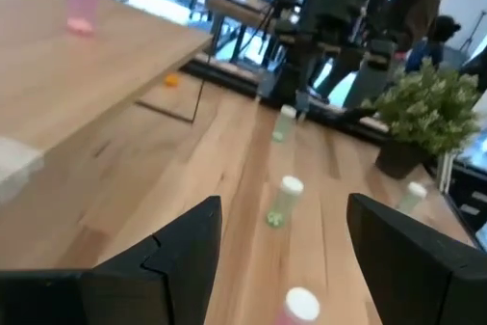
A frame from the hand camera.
Prompt: Forward distance along the approach axis, fingertips to the pink white-capped bottle at 84,0 (centimeters)? Number only.
Response: 20.1

Prompt: Forward distance along the approach axis, fingertips to the white cap at 302,305 (centimeters)? Number only.
Response: 8.2

Prompt: To get my fingers lined up with the white cap at 302,305, which way and how far do I move sideways (centimeters)?
Response: 2.5 to the right

